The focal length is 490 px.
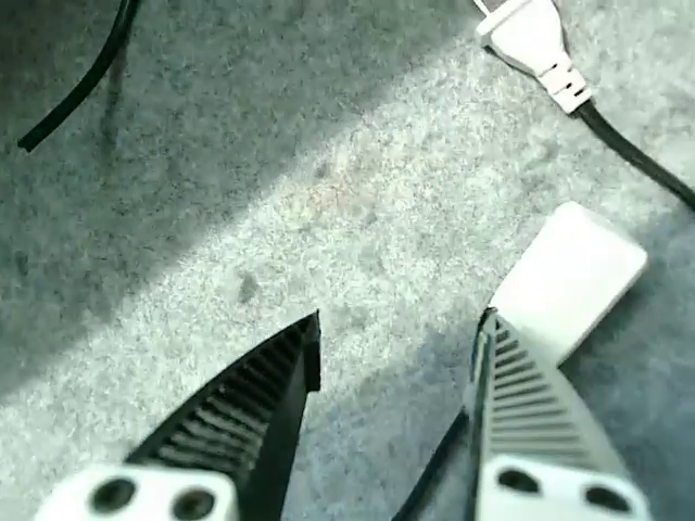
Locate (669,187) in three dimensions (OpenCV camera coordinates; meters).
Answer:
(0.096, -0.022, 0.147)

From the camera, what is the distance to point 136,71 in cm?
19.3

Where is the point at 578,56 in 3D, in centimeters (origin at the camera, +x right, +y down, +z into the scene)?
(7.2, -6.3, 15.3)

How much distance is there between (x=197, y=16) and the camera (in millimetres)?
185

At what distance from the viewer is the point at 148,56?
0.627ft

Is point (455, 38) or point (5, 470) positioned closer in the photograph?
point (455, 38)

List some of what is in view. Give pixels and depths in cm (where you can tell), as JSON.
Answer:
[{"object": "white rectangular plastic outlet socket", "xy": [570, 278], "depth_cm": 13.7}, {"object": "black cord", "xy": [529, 38]}]

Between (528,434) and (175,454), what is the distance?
60 mm

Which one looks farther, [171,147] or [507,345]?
[171,147]

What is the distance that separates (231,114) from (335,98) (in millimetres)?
40

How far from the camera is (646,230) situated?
150 millimetres

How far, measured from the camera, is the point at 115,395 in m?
0.201

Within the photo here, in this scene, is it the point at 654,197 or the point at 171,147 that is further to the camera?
the point at 171,147

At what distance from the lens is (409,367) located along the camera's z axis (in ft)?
0.558

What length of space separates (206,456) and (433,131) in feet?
0.406

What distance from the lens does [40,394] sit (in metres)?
0.211

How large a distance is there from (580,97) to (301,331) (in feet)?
0.365

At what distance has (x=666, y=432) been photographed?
0.497 feet
